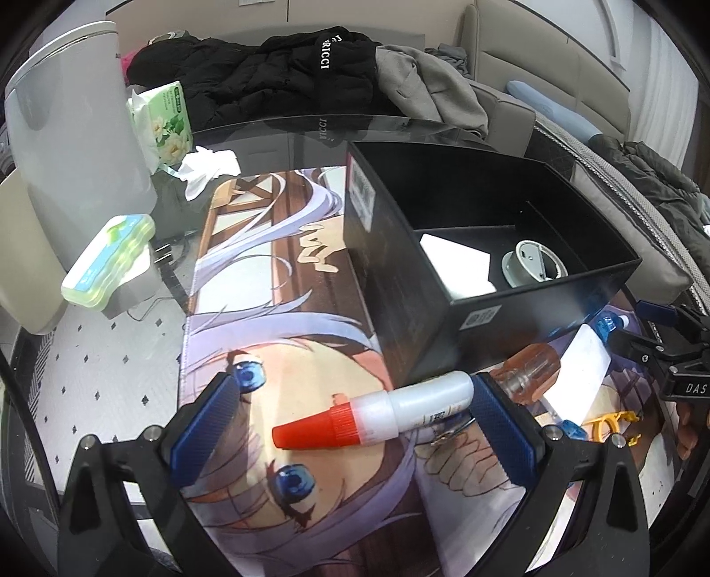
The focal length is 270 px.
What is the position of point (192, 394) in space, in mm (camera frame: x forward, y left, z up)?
(115, 82, -51)

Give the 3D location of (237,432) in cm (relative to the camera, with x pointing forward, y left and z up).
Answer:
(10.7, 5.3, -6.3)

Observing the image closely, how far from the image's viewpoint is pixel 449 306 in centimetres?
6.8

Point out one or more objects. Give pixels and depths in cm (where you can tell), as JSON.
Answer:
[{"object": "amber-handled screwdriver", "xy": [530, 370], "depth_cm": 11.0}, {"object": "printed mat", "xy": [275, 275], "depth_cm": 16.8}, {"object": "white card", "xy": [457, 262], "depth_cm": 14.4}, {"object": "red cap", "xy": [318, 430], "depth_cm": 10.1}, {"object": "green case", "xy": [108, 260]}, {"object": "yellow clip", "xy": [610, 426]}]

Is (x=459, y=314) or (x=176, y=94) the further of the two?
(x=176, y=94)

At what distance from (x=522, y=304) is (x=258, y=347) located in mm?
124

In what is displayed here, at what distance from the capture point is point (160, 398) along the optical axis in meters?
0.11

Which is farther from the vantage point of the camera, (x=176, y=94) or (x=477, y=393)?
(x=176, y=94)

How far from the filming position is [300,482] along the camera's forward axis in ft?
0.31

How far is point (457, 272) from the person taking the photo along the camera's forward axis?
0.456 feet

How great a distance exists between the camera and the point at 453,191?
0.18m

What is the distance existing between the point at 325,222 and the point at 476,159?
0.404ft

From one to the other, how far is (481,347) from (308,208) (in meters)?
0.17

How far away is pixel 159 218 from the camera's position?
209 millimetres

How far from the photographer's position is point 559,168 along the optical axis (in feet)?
2.26

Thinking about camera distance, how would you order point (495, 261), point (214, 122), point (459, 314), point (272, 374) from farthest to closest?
1. point (214, 122)
2. point (495, 261)
3. point (272, 374)
4. point (459, 314)

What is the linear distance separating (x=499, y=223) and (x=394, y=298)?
171mm

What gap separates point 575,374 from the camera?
0.409 feet
